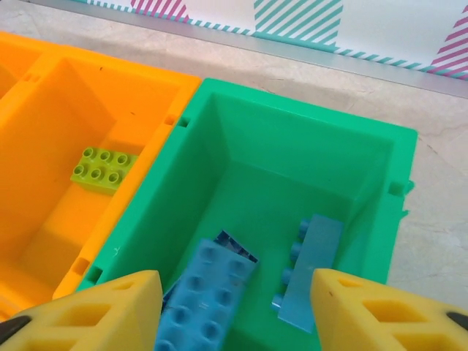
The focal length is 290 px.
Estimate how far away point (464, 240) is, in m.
0.185
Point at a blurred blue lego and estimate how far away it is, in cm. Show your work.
Pixel: (202, 297)
Edge pixels: (175, 284), (236, 311)
Span in the image = √((236 − 175)² + (311 − 284)²) = 67 px
Physical span ≈ 3.5 cm
Depth = focal length × physical span ÷ span in the image = 290 × 3.5 ÷ 67 = 15.1 cm
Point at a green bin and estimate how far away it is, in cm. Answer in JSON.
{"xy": [292, 110], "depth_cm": 15.5}
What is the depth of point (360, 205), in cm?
16.9
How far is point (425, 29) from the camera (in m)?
0.238
